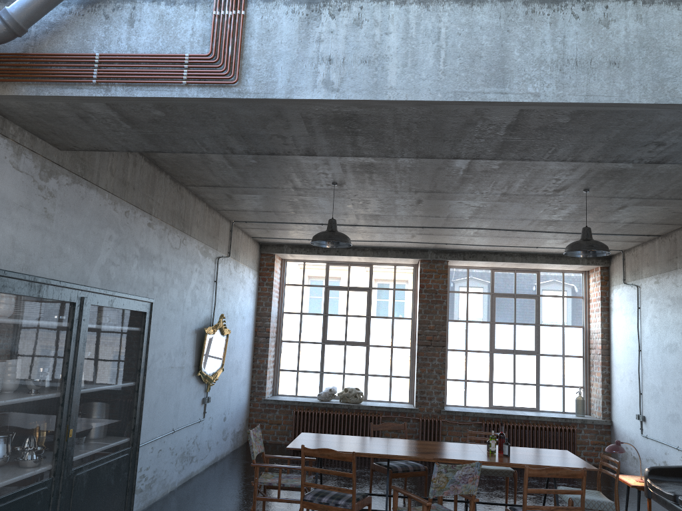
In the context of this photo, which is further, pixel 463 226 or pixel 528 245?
pixel 528 245

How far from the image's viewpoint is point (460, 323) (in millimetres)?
12212

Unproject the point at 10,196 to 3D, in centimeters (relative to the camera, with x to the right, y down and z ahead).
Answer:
(-236, -42, 422)

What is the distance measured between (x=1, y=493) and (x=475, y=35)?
3824 mm

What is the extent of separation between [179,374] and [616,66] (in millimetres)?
6256

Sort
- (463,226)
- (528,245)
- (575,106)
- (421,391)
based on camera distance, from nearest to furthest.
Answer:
(575,106) → (463,226) → (528,245) → (421,391)

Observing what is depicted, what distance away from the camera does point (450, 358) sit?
1212 cm

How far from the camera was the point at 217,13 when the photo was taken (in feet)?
11.9

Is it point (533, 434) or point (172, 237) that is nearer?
point (172, 237)

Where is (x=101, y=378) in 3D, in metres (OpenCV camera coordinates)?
(-1.82, 0.94, 4.49)

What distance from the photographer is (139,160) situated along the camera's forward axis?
6.28m

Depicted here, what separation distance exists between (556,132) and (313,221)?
233 inches

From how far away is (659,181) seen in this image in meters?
6.39

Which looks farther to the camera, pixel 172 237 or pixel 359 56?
pixel 172 237

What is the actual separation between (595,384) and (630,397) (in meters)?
1.30

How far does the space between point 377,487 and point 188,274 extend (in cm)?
398

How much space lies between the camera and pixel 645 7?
11.3 feet

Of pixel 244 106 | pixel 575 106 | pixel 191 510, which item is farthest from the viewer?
pixel 191 510

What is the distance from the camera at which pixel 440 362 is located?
11368mm

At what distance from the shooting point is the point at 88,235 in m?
5.30

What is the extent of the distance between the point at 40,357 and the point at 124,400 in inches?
52.2

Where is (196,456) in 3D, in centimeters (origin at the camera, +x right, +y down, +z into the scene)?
(-208, 289, 849)

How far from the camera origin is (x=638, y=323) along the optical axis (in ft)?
32.2
